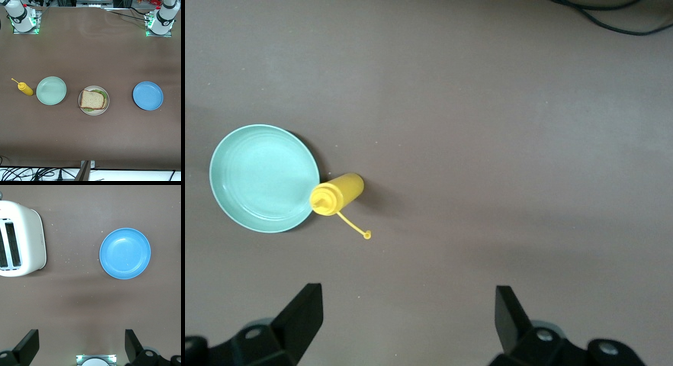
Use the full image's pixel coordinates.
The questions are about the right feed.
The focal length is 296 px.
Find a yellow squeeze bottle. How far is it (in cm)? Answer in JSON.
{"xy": [337, 193], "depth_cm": 41.6}
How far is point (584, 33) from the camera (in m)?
0.509
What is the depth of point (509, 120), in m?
0.533
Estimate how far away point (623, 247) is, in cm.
57.2
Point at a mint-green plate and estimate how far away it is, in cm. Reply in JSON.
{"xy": [262, 176], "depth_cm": 54.6}
